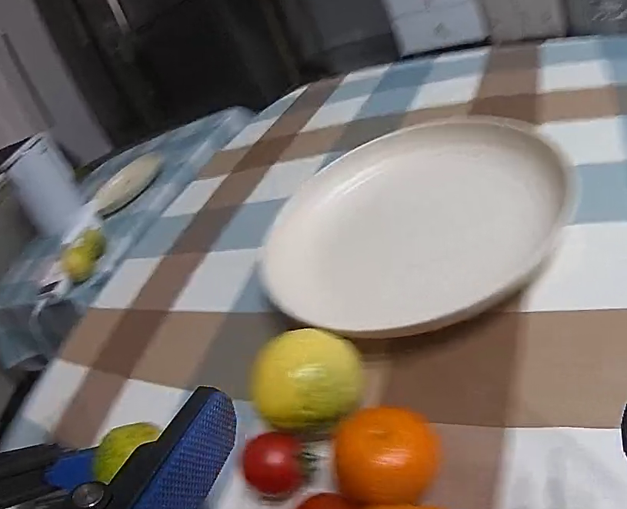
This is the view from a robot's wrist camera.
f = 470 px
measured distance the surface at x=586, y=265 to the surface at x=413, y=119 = 25.4 centimeters
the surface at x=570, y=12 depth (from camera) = 134.5 centimeters
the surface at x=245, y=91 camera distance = 214.9 centimeters
